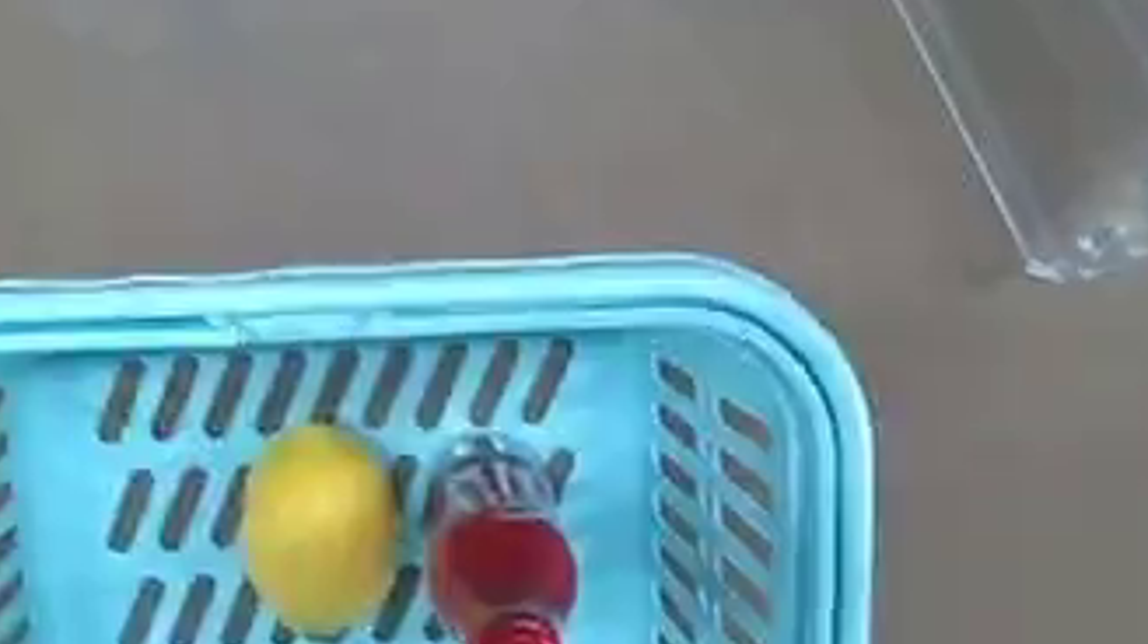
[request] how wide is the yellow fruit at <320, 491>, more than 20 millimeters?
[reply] yes
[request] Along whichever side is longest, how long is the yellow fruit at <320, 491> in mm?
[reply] 82 millimeters.
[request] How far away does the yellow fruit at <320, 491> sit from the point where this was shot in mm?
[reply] I'd estimate 512 millimeters.
